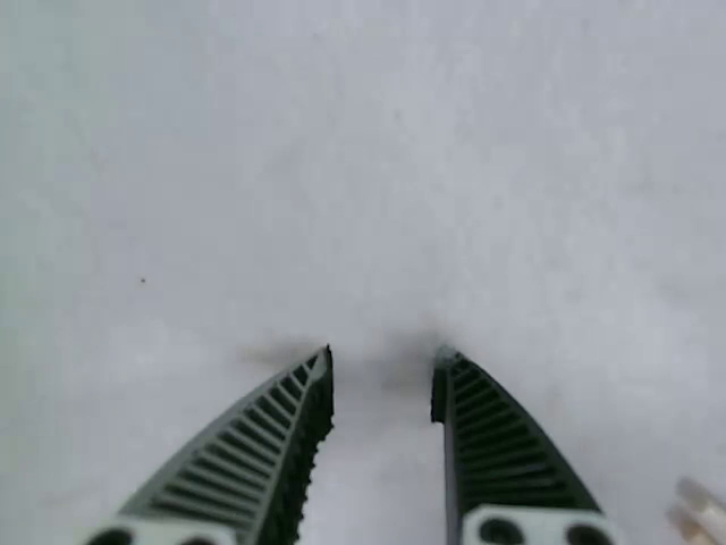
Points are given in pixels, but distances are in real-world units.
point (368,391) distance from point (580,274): 0.057 metres
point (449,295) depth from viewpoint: 0.119 metres
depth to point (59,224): 0.112 metres
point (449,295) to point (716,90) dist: 0.071 metres
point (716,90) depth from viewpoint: 0.109 metres
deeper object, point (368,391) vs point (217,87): point (368,391)
